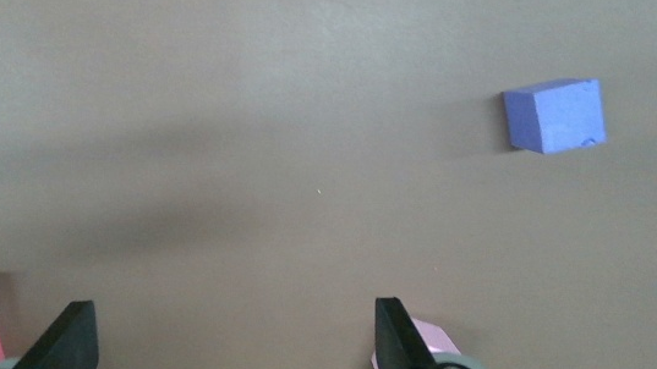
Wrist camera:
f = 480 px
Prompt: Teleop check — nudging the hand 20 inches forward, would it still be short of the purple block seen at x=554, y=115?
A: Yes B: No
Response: B

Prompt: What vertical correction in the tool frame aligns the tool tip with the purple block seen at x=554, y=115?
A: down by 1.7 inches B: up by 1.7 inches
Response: B

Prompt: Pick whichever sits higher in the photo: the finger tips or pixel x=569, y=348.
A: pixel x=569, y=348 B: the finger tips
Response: B

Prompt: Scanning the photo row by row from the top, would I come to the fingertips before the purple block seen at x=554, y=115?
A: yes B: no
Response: B

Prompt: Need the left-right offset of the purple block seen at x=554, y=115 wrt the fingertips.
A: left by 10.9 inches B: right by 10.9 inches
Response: B

